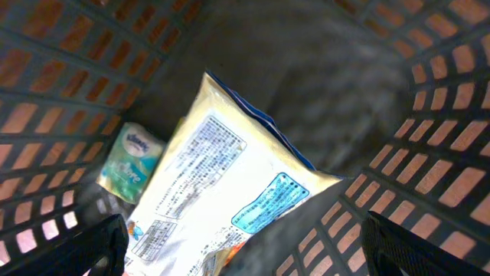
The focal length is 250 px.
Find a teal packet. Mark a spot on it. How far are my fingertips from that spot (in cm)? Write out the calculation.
Where the fingertips would meet: at (243, 226), depth ≈ 9.5 cm
Teal packet: at (136, 149), depth ≈ 25.7 cm
Ahead = object depth - fingertip depth = 25.7 - 9.5 = 16.2 cm
Right of the fingertips ≈ -11.2 cm
Down from the fingertips ≈ -2.2 cm
Straight-line distance = √(ahead² + right² + down²) = √(16.2² + (-11.2)² + (-2.2)²) = 19.8 cm
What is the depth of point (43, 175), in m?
0.227
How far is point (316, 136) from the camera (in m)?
0.262
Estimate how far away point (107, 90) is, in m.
0.223
